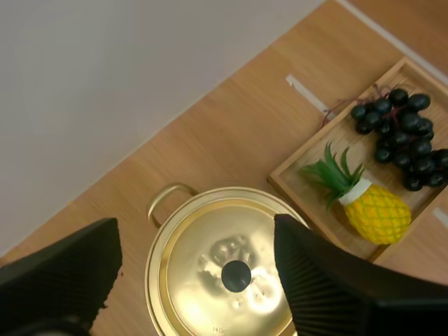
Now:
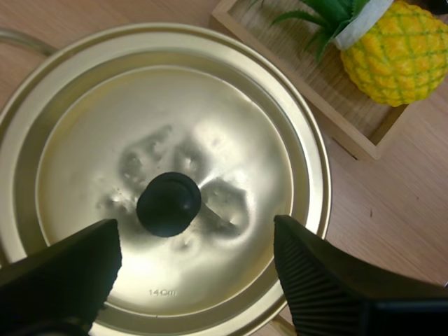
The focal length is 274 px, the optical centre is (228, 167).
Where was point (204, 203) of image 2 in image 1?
[253, 280]
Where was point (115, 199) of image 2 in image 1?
[208, 268]
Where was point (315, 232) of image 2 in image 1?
hidden
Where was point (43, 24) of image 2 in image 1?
[180, 166]
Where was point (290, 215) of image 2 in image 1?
hidden
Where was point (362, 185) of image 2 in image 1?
hidden
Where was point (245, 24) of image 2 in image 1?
[288, 180]
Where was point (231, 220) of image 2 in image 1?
[263, 294]
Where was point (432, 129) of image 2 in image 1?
[416, 265]
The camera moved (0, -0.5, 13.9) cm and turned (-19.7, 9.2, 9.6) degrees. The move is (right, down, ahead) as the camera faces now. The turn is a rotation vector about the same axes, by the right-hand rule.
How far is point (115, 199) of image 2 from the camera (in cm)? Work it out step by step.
In image 1: (208, 268)
Lens distortion: small
Without the rotation = (208, 268) rotated by (19.7, -9.2, -9.6) degrees = (174, 176)
Shift in x = 174 − 115 = 59 px
Pixels from centre = 174 − 228 = -54 px
Depth = (focal length × move right − pixels from centre × move ahead) / shift = (274 × 0 − (-54) × 13.9) / 59 = (0 − (-750.6)) / 59 = 750.6 / 59 = 12.7 cm
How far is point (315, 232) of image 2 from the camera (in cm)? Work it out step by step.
In image 1: hidden, so can't triangulate
Depth by eye ≈ 14.9 cm
